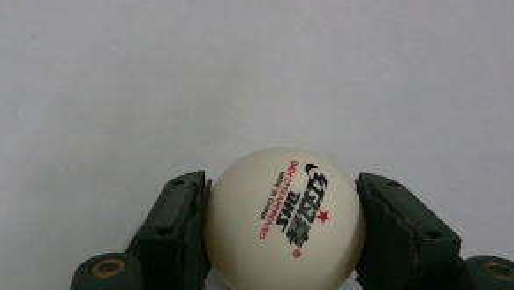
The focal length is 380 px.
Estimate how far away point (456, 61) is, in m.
0.147
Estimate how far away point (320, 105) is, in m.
0.136
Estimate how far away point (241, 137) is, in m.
0.130
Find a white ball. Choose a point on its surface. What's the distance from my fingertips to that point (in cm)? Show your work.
Where the fingertips would meet: at (280, 213), depth ≈ 11.2 cm
White ball: at (283, 221), depth ≈ 7.0 cm
Forward = object depth - fingertip depth = 7.0 - 11.2 = -4.2 cm
Right of the fingertips ≈ -0.3 cm
Down from the fingertips ≈ -0.1 cm
Total distance = sqrt(forward^2 + right^2 + down^2) = sqrt((-4.2)^2 + (-0.3)^2 + (-0.1)^2) = 4.2 cm
